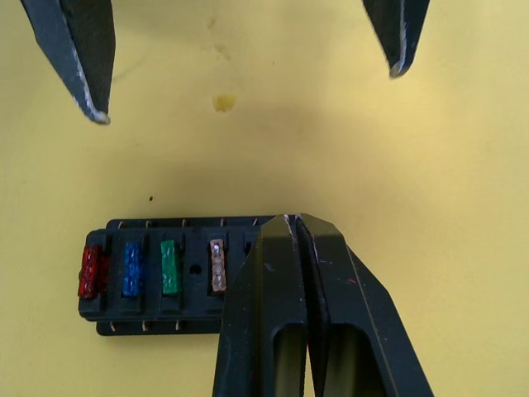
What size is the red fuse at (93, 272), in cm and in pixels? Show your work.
Physical span: about 2.0 cm
Edges: (91, 298), (96, 246)
Apparent span = sqrt((96 - 91)^2 + (298 - 246)^2) = 52 px
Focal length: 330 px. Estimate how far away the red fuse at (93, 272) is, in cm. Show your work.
Distance = focal length * physical span / apparent span = 330 * 2.0 / 52 = 12.7 cm
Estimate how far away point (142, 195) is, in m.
0.17
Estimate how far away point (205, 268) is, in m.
0.14
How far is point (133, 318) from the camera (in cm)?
13.1
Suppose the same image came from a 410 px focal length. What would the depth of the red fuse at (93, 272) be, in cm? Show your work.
Distance = focal length * physical span / apparent span = 410 * 2.0 / 52 = 15.8 cm
